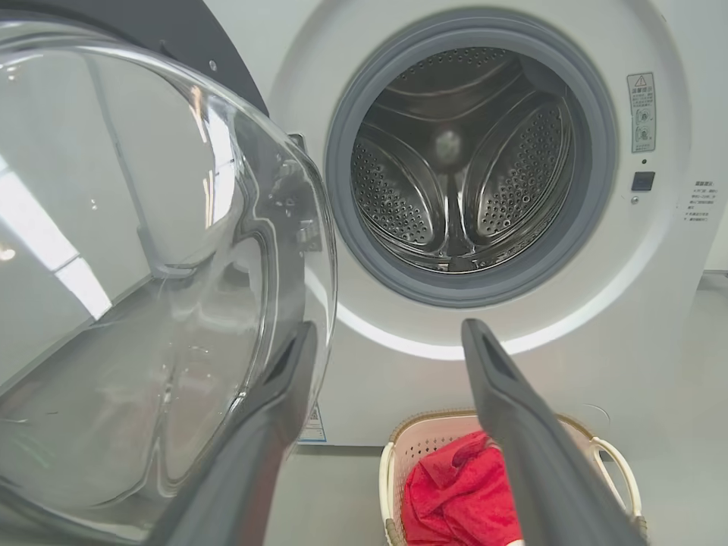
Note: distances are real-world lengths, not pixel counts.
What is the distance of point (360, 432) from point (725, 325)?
94.3 cm

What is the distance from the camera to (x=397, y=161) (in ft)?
2.310

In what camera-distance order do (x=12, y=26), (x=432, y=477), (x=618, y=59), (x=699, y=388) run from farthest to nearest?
(x=699, y=388) > (x=432, y=477) > (x=618, y=59) > (x=12, y=26)

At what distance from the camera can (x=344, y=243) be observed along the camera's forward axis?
1.532 ft

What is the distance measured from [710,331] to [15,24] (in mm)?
1226

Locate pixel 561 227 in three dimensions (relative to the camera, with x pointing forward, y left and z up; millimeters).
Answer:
(425, -234, 52)

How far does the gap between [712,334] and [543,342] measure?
2.316ft

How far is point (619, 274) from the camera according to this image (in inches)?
16.78

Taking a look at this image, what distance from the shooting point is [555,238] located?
0.429 m

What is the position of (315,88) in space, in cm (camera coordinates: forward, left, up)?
(38.8, 5.0, 19.4)

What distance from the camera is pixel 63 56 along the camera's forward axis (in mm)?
163

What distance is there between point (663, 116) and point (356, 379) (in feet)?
1.575

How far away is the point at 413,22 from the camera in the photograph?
1.144 ft

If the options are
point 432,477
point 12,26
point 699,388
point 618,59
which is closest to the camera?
point 12,26

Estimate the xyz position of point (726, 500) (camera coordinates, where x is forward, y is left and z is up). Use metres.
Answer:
(0.490, -0.526, -0.330)

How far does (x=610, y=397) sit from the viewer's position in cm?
49.5

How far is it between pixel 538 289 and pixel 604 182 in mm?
145

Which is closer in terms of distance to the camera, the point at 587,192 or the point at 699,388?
the point at 587,192

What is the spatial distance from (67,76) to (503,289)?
0.438 metres

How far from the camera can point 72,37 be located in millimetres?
168

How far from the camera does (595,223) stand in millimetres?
406

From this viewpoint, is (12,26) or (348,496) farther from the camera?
(348,496)

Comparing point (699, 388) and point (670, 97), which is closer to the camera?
point (670, 97)
